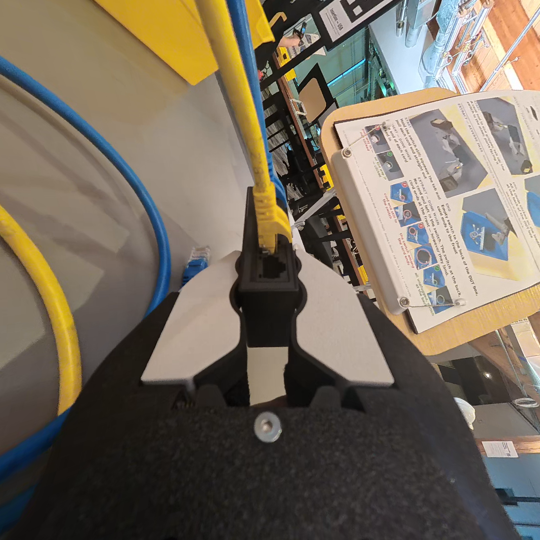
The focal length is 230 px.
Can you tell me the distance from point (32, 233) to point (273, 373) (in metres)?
0.19

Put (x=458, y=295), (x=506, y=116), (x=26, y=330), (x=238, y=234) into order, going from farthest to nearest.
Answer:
(x=506, y=116) > (x=458, y=295) > (x=238, y=234) > (x=26, y=330)

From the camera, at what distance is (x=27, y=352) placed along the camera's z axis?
0.08 m

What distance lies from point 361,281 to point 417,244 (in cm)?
186.5

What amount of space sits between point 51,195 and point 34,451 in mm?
96

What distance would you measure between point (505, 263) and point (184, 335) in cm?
40.7

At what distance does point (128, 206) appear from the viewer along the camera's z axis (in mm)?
133

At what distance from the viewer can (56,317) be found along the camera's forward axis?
0.272 ft

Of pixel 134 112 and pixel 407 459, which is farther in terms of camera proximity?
pixel 134 112

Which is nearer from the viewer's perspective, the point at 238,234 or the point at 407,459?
the point at 407,459

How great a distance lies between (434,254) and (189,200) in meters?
0.29

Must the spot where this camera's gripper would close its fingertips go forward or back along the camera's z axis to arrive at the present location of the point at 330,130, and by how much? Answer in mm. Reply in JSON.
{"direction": "forward", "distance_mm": 156}

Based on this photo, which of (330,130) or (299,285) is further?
(330,130)

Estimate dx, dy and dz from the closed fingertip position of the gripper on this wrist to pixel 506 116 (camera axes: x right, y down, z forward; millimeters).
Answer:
(360, -223, 200)

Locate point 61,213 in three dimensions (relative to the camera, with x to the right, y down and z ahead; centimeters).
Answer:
(-9.3, -2.5, 10.1)

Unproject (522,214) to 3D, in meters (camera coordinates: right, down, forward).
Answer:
(0.351, -0.078, 0.315)

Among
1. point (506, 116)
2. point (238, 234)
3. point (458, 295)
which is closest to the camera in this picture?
point (238, 234)

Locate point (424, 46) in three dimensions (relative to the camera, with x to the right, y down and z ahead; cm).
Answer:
(280.1, -404.4, 410.6)

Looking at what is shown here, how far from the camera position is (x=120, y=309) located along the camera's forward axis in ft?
0.36

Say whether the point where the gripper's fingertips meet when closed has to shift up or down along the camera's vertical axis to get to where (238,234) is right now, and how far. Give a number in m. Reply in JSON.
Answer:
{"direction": "up", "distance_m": 0.029}

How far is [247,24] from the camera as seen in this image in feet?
0.23

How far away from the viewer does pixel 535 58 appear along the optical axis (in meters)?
2.72

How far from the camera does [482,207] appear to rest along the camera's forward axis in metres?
0.31

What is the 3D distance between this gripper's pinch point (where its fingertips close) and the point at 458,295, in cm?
28.1

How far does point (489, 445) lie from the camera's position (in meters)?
4.08

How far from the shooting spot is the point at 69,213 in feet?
0.34

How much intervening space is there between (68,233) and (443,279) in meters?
0.36
